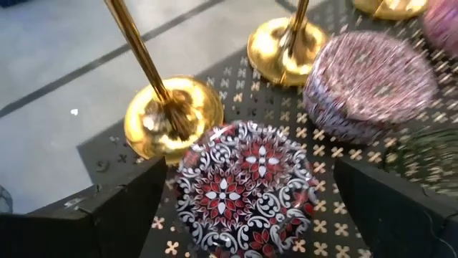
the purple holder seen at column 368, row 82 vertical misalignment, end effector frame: 3.8 centimeters up
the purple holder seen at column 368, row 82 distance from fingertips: 7.8 centimeters
